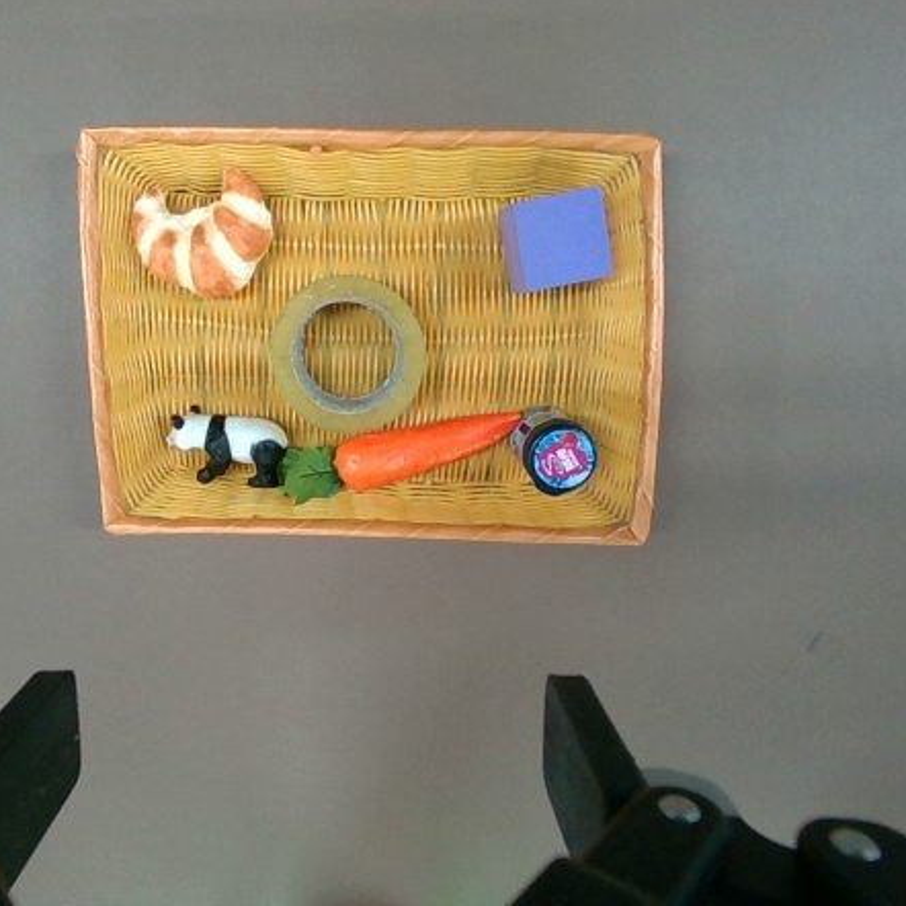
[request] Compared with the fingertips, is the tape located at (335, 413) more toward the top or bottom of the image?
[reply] Top.
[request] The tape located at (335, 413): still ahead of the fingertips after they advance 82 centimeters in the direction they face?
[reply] No.
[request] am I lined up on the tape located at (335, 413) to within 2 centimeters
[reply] No.
